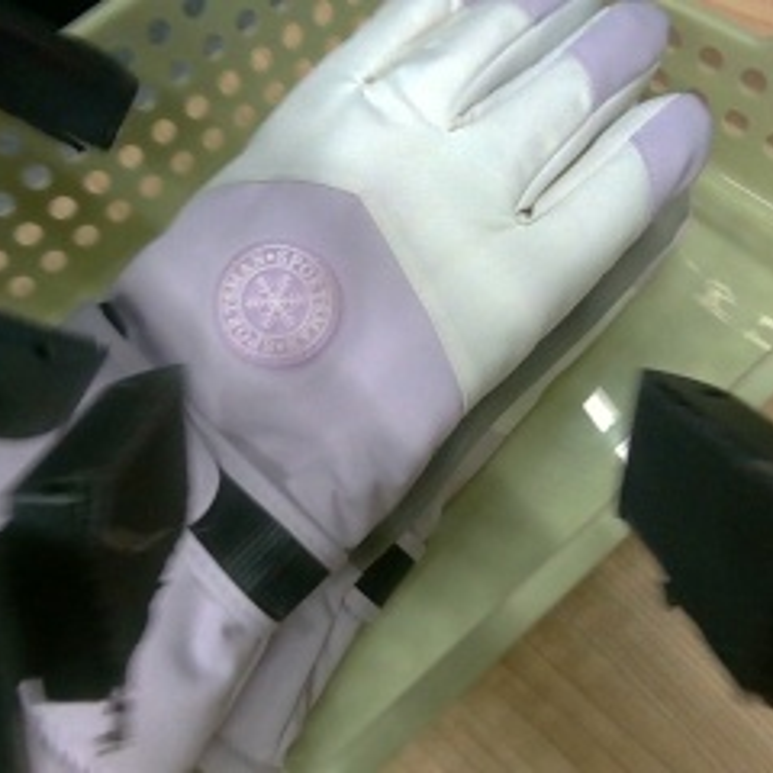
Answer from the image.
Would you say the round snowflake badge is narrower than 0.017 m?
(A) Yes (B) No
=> B
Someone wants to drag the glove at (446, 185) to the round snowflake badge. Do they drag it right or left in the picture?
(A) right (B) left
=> B
